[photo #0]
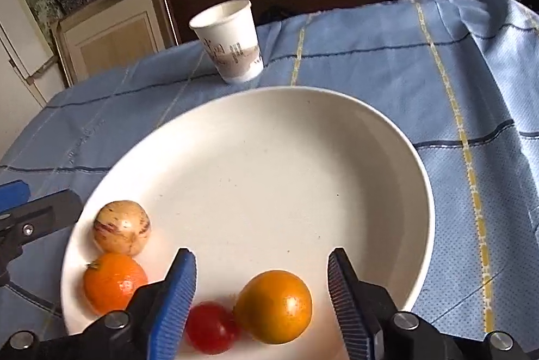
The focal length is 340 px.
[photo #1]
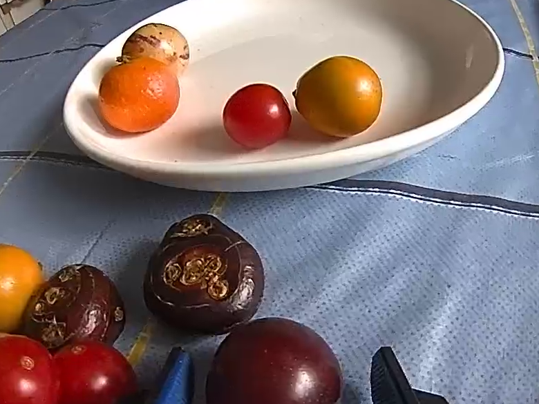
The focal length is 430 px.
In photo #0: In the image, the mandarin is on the left.
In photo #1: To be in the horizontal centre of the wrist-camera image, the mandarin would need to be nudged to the right.
